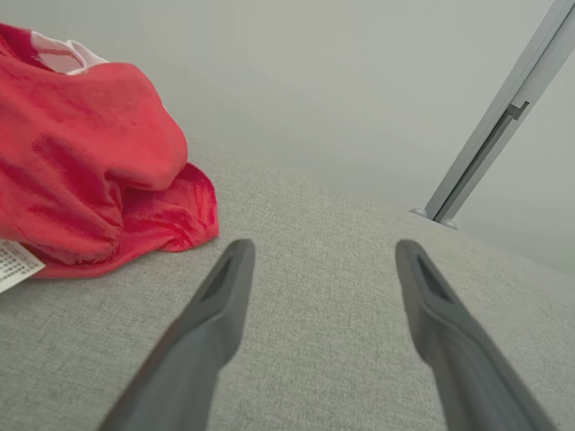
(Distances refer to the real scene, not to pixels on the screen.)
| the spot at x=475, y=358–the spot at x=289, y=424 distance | 15.7 centimetres. |
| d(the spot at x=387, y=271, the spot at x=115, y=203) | 21.1 centimetres. |
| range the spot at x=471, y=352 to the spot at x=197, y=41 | 72.0 centimetres. |
